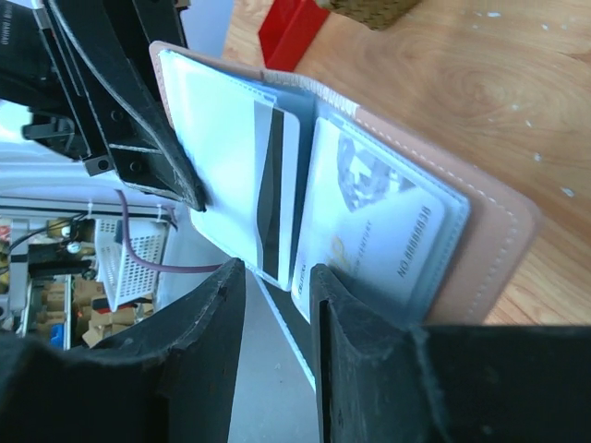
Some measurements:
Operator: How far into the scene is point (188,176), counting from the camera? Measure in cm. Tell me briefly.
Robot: Approximately 17.8 centimeters.
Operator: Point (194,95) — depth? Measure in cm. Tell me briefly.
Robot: Maybe 15.2 centimeters.
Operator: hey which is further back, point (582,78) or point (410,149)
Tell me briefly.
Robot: I'd go with point (582,78).
